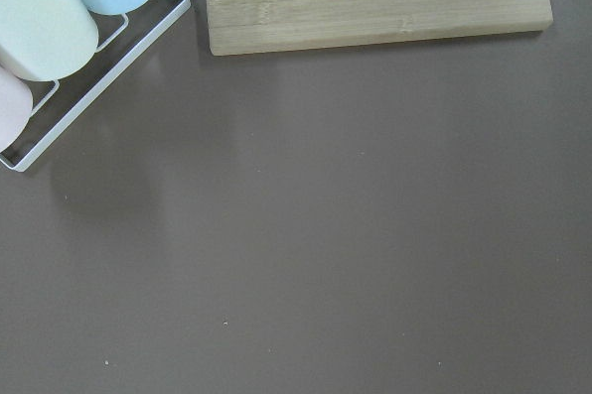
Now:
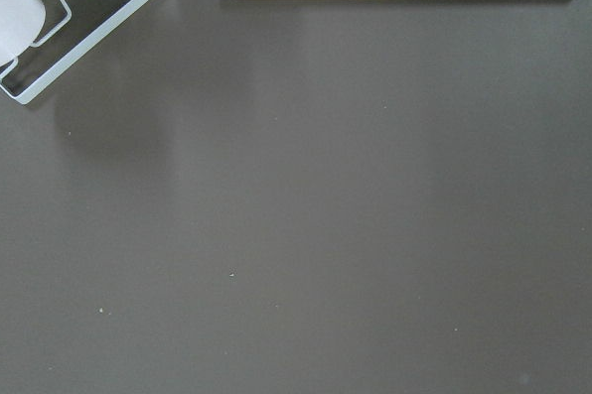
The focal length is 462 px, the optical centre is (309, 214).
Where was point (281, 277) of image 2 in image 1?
[271, 322]
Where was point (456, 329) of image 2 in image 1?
[439, 362]
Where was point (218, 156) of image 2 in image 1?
[206, 210]
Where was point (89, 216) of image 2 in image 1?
[89, 275]
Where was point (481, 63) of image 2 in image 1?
[453, 102]
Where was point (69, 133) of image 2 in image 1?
[65, 197]
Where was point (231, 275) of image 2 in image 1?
[225, 322]
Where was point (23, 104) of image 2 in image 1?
[21, 172]
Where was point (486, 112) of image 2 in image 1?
[460, 151]
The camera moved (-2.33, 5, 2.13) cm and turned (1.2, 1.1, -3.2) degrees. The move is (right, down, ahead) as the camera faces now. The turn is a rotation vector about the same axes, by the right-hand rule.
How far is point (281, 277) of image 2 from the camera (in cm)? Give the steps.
Match in image 1: (271, 322)
Lens distortion: small
With the camera's turn undone = (271, 322) rotated by (-1.2, -1.1, 3.2) degrees = (256, 330)
Disparity in y = 330 - 277 = 53 px
Pixels from centre = 330 - 214 = 116 px
Depth = (focal length × move down - pixels from centre × move ahead) / disparity = (462 × 5 - 116 × 2.13) / 53 = (2310 - 247.08) / 53 = 2062.92 / 53 = 38.9 cm
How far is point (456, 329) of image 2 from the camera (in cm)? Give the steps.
Match in image 1: (439, 362)
Lens distortion: small
With the camera's turn undone = (439, 362) rotated by (-1.2, -1.1, 3.2) degrees = (422, 379)
Disparity in y = 379 - 329 = 50 px
Pixels from centre = 379 - 214 = 165 px
Depth = (focal length × move down - pixels from centre × move ahead) / disparity = (462 × 5 - 165 × 2.13) / 50 = (2310 - 351.45) / 50 = 1958.55 / 50 = 39.2 cm
